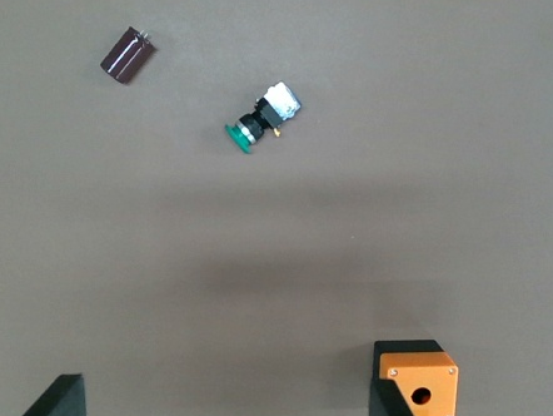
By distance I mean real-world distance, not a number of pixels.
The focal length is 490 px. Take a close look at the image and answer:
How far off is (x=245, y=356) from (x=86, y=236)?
232 millimetres

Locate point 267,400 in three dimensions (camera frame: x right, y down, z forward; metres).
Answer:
(-0.012, 0.235, 0.589)

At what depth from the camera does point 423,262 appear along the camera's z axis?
56.1 centimetres

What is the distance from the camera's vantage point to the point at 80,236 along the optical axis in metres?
0.538

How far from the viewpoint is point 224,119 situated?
519 mm

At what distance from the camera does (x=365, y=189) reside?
541mm

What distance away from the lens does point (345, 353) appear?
0.581m

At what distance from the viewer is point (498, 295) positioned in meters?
0.573

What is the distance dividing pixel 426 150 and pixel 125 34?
0.338 metres

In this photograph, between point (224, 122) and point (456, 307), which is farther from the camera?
point (456, 307)

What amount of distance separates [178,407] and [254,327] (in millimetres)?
141

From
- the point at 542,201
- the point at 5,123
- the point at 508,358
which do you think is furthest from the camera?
the point at 508,358

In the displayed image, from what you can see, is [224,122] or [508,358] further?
[508,358]

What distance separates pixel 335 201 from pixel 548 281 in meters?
0.272

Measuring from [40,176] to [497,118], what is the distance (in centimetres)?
50.3

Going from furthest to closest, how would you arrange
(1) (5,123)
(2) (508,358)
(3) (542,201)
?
1. (2) (508,358)
2. (3) (542,201)
3. (1) (5,123)

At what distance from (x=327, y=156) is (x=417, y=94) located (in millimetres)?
116

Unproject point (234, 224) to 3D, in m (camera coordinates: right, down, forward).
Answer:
(-0.047, 0.019, 0.543)

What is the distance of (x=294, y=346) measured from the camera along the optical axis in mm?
576

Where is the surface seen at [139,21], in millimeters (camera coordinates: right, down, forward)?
(-141, -192, 495)

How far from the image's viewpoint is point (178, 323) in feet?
1.850

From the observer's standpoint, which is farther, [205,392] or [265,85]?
[205,392]

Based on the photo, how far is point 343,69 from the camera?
1.685ft
